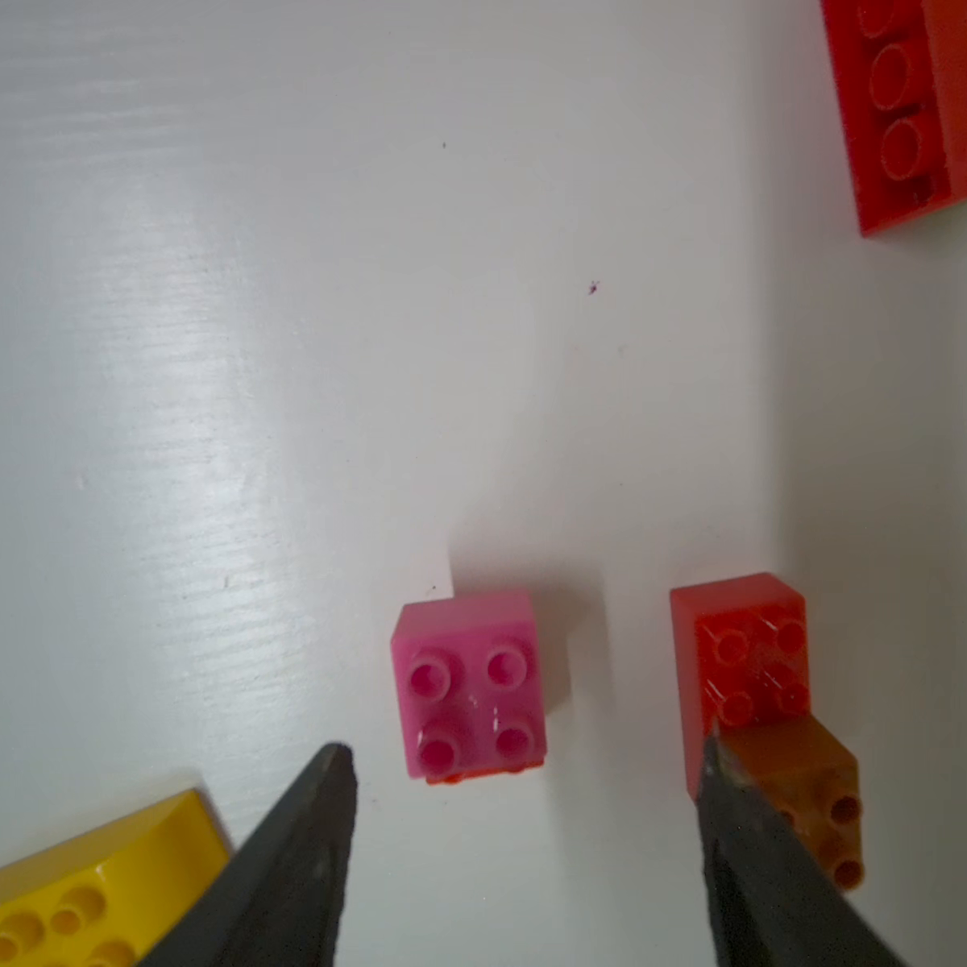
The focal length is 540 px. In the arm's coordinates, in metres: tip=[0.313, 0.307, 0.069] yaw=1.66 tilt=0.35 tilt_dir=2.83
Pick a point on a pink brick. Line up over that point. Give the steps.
Pink brick: pixel (470, 682)
Spot straight below the gripper: (506, 709)
Offset right in the image ≈ -0.008 m
Offset up in the image ≈ 0.006 m
Image right, in the arm's axes = (cos(yaw), sin(yaw)) = (cos(1.66), sin(1.66)) = (-0.089, 0.996)
Image up, in the arm's axes = (-sin(yaw), cos(yaw)) = (-0.996, -0.089)
Move = offset right * image right + offset up * image up = -0.008 * (-0.089, 0.996) + 0.006 * (-0.996, -0.089) = (-0.005, -0.009) m
Target = tip + move = (0.313, 0.307) + (-0.005, -0.009) = (0.308, 0.298) m
Distance to move = sqrt((-0.005)^2 + (-0.009)^2) = 0.010 m
Lined up to begin with (within 0.02 m)? 0.010 < 0.02, so yes
